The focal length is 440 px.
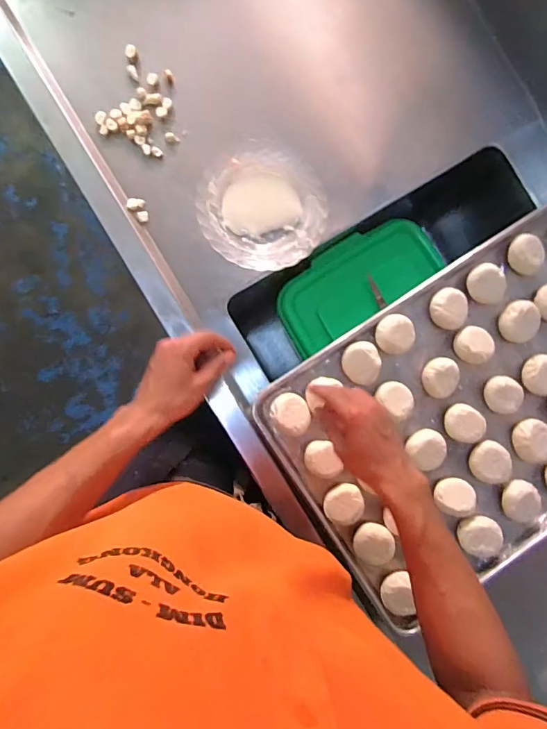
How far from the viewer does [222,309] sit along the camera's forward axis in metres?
0.642

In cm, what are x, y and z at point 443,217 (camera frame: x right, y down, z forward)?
(37.5, -32.3, 97.0)

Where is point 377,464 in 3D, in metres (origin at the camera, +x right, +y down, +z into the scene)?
(0.110, 0.106, 0.468)

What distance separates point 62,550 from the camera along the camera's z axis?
0.279 metres

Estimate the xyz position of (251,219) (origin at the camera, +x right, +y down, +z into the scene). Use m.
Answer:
(-0.032, -0.214, 0.652)

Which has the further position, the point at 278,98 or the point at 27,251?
the point at 27,251

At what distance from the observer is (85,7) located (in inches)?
26.80

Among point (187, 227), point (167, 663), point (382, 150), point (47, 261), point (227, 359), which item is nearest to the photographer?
point (167, 663)

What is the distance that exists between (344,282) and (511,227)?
0.257 meters

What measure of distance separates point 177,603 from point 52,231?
1.563 meters

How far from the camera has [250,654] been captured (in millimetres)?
235

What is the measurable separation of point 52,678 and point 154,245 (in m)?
0.562

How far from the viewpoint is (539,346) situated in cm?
68.1

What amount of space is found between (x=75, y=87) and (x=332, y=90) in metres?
0.397

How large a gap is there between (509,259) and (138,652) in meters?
0.693

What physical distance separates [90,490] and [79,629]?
0.792 feet

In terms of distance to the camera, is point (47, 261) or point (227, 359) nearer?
point (227, 359)

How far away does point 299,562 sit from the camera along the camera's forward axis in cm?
42.1

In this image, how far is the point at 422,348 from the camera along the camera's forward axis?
670 mm

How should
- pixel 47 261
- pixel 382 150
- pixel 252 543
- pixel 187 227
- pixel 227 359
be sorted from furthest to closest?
pixel 47 261 > pixel 382 150 > pixel 187 227 > pixel 227 359 > pixel 252 543

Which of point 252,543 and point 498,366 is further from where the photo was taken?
point 498,366

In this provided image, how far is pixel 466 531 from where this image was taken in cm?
63.2

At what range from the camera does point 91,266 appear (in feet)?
4.916
